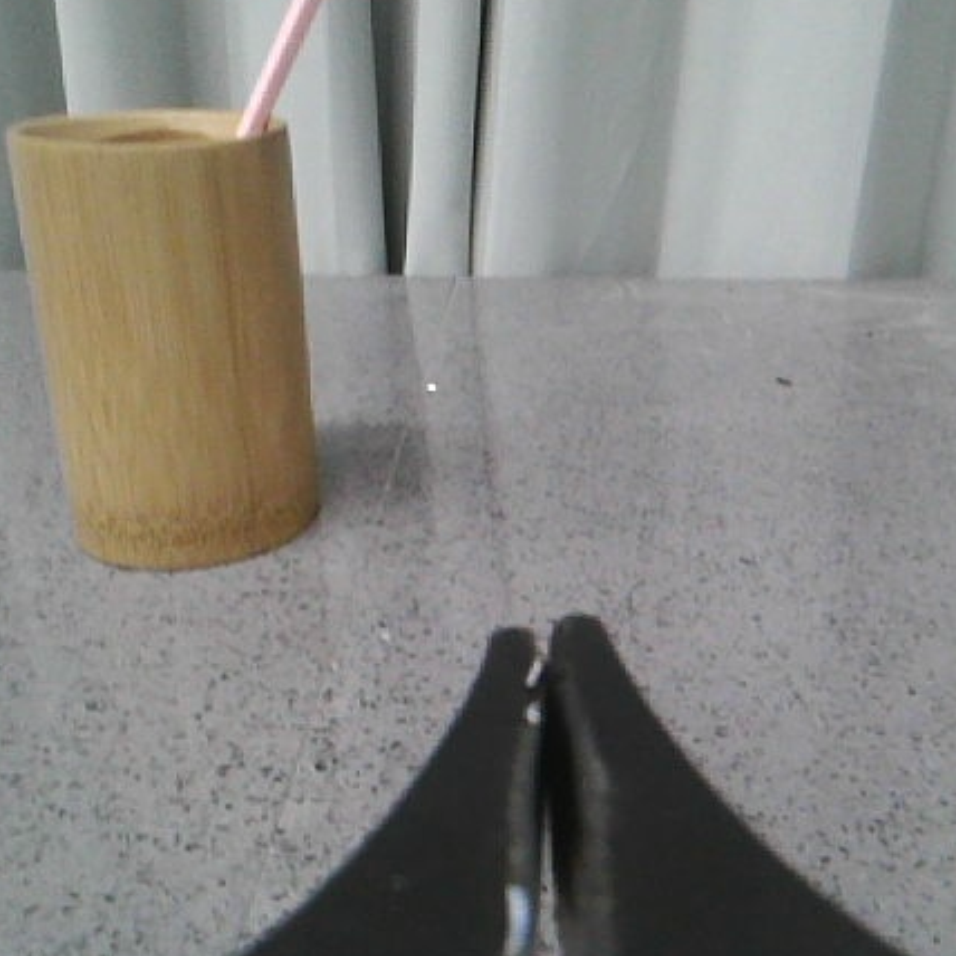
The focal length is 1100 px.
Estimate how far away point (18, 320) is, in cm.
58.1
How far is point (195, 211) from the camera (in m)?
0.302
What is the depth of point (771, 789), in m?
0.252
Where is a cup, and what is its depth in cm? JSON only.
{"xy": [157, 220], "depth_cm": 29.9}
